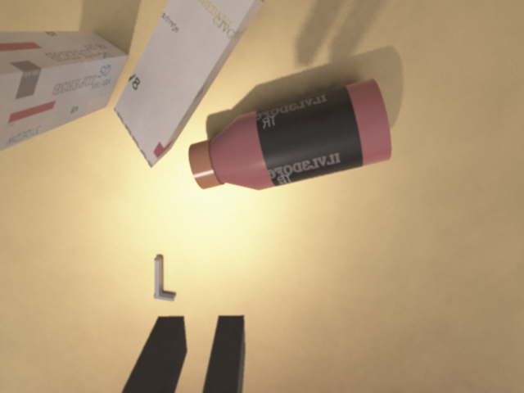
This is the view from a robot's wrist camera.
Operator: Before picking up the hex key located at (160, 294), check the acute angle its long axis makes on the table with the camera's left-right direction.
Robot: 83 degrees
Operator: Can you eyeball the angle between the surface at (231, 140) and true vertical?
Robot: 40 degrees
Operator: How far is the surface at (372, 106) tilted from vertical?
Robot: 55 degrees
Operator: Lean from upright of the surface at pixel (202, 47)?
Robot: 49 degrees
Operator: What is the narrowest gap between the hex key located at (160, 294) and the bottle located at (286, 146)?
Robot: 90 millimetres
